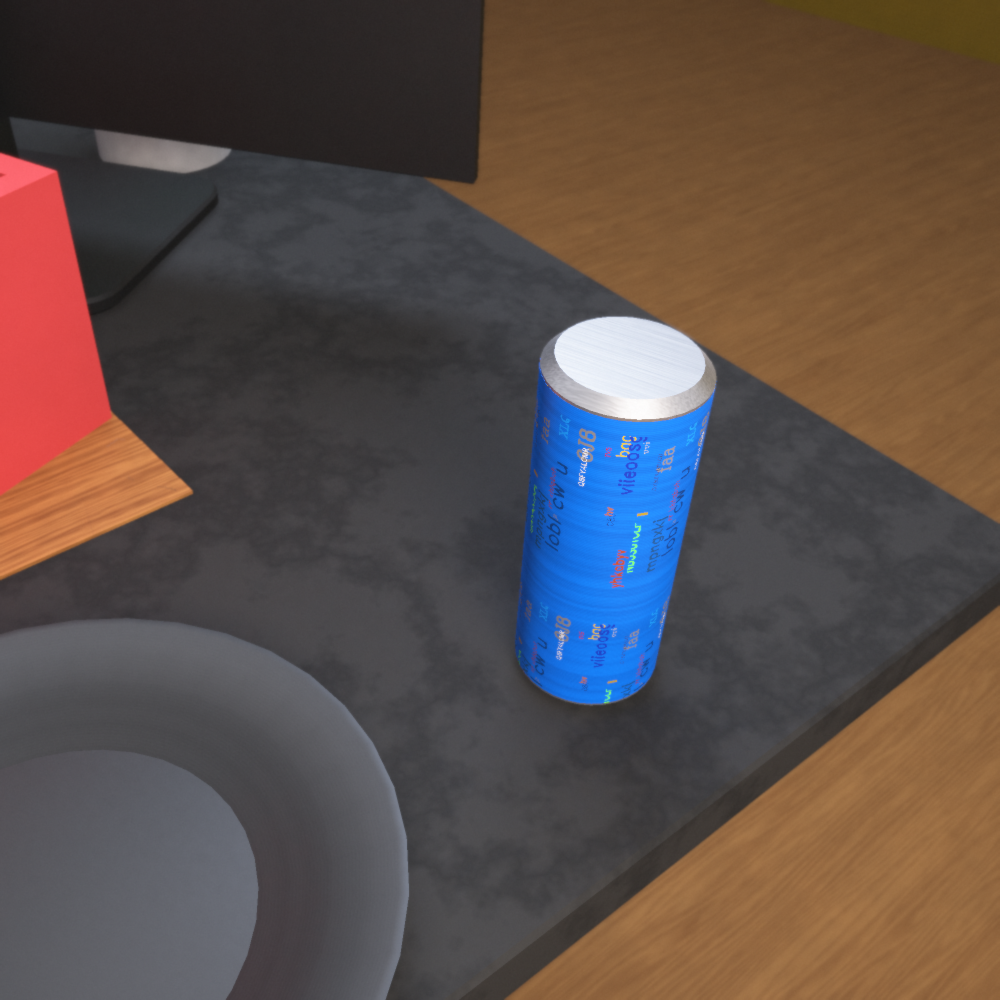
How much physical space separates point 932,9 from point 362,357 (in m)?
3.340

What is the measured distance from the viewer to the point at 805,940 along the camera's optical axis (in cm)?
107.2

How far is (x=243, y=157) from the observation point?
738 millimetres

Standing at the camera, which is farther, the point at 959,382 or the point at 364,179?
the point at 959,382

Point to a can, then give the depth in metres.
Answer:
[608,503], 0.324 metres

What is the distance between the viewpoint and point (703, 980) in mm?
1036

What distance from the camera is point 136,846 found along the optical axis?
334 millimetres

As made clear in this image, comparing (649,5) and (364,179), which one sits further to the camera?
(649,5)

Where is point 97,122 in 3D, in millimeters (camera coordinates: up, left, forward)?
(204, 217, 583)

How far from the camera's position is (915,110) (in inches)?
113.14

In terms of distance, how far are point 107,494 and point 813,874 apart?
91.9 cm

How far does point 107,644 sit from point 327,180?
429 millimetres

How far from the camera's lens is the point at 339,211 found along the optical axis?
0.683m

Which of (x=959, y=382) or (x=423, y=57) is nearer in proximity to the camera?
(x=423, y=57)

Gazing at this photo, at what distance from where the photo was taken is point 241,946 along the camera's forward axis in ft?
1.021

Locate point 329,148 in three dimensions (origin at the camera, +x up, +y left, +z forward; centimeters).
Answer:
(18.3, 8.9, 56.3)

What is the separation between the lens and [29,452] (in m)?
0.465

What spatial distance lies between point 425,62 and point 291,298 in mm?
148
